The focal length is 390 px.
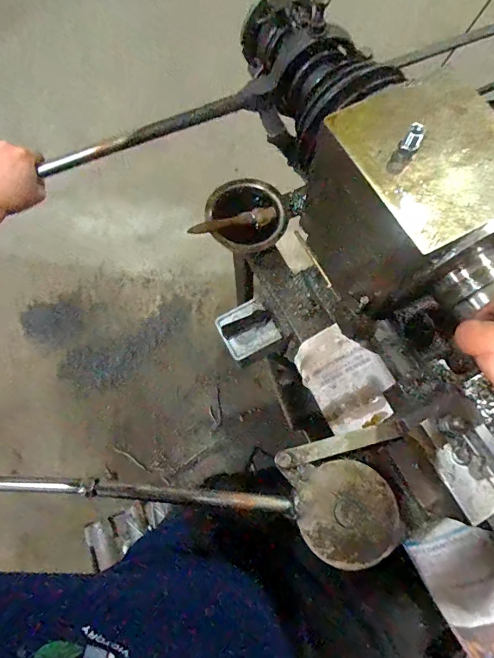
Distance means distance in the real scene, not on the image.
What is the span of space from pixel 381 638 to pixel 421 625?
68 millimetres

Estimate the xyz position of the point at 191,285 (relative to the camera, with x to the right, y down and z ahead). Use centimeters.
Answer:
(-20.9, -16.6, 146.2)

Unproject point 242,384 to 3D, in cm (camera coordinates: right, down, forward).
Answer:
(-1.6, 18.8, 130.1)

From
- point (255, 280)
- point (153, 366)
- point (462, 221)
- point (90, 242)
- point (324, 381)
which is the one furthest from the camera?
point (153, 366)

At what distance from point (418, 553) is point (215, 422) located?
83.5cm

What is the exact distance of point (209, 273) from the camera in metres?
1.46

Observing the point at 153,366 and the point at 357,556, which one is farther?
the point at 153,366

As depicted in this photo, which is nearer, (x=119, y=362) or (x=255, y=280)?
(x=255, y=280)

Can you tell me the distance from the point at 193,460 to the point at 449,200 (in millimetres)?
1099

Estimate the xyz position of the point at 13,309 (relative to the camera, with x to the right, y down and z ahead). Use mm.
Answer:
(-727, -60, 1205)

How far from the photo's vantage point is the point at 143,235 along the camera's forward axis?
4.466 ft

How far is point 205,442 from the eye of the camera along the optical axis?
1.26 m

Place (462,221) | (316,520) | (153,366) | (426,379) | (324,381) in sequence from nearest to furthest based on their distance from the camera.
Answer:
(462,221) < (316,520) < (426,379) < (324,381) < (153,366)

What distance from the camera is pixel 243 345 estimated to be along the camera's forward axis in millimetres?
676

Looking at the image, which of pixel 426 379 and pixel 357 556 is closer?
pixel 357 556

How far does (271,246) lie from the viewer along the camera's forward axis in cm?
65.6

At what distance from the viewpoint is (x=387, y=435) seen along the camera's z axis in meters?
0.41

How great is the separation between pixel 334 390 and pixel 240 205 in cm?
33.6

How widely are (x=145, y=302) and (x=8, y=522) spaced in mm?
774

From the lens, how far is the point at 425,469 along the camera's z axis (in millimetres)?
410

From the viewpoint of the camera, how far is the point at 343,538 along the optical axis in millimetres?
385

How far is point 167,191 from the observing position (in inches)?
51.83

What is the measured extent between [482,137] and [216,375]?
3.535 ft
